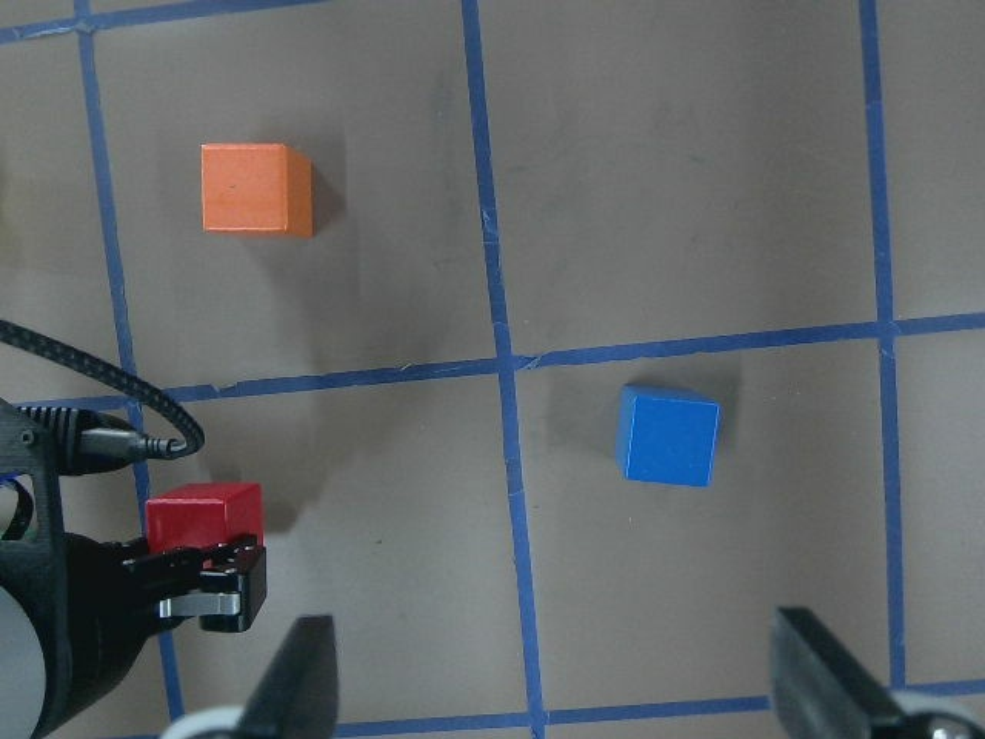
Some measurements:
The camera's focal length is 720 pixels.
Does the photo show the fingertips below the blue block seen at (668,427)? yes
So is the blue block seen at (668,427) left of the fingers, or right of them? right
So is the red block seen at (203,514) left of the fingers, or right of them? left
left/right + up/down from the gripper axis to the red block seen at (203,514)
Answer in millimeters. left 172 mm; down 47 mm
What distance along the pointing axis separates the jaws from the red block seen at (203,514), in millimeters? around 226 mm
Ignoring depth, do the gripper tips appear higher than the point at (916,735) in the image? yes
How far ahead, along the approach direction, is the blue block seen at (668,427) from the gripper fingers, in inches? around 9.6 in
